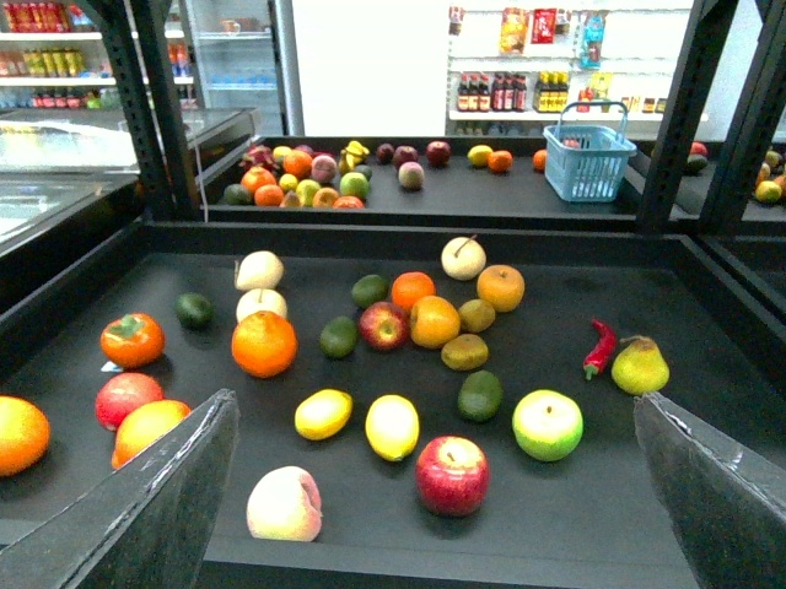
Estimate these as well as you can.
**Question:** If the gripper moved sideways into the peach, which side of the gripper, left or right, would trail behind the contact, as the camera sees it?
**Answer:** Right.

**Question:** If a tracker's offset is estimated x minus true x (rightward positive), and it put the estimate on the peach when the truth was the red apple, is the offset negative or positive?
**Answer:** Negative.

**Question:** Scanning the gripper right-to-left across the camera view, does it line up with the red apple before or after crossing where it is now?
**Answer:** Before.

